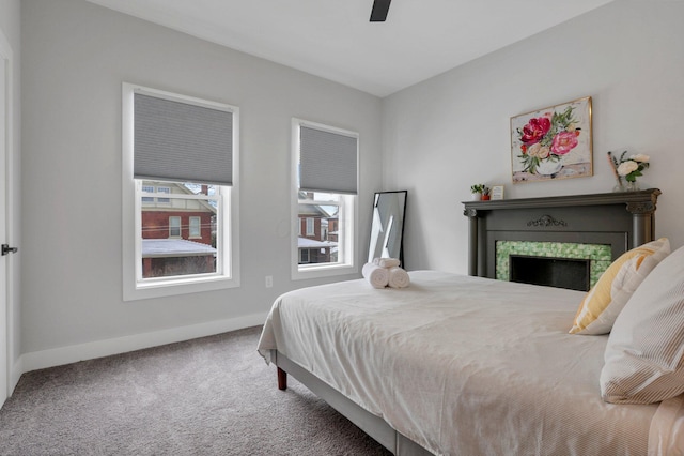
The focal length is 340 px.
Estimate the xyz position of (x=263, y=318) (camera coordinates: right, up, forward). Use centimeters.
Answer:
(-83, -95, 360)

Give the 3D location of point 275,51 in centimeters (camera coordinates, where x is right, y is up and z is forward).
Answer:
(-68, 179, 347)

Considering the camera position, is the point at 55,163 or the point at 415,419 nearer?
the point at 415,419

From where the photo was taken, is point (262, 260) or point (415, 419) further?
point (262, 260)

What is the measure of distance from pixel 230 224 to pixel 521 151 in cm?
291

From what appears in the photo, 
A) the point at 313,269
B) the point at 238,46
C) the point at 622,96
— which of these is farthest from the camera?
the point at 313,269

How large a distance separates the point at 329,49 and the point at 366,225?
6.91ft

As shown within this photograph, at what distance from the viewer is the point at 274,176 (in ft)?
12.0

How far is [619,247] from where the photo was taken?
266 cm

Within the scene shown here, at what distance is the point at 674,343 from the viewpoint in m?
0.78

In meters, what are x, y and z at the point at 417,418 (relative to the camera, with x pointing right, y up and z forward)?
(0.26, -0.64, 1.16)

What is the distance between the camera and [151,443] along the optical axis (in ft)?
5.37

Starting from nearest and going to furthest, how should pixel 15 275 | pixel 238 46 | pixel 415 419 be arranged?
pixel 415 419 → pixel 15 275 → pixel 238 46

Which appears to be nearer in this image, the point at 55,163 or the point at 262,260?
the point at 55,163

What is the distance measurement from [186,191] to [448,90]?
304 centimetres

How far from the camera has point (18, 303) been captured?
238cm

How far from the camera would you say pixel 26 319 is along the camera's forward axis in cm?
244

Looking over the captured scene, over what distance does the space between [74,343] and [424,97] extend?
13.9ft

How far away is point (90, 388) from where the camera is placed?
2189 millimetres

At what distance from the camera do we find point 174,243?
3.21 m

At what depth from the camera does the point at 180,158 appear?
3059 millimetres

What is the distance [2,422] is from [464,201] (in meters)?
3.84

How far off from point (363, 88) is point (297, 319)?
11.3ft
